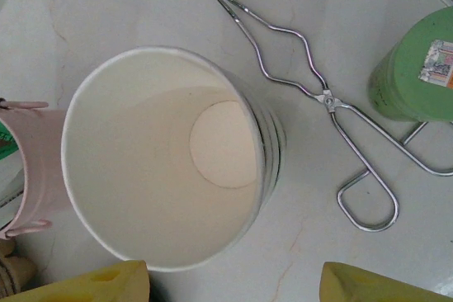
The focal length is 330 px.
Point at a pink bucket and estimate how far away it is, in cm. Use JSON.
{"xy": [36, 128], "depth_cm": 22.8}
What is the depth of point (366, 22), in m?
0.241
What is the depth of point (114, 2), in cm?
30.2
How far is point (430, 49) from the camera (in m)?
0.140
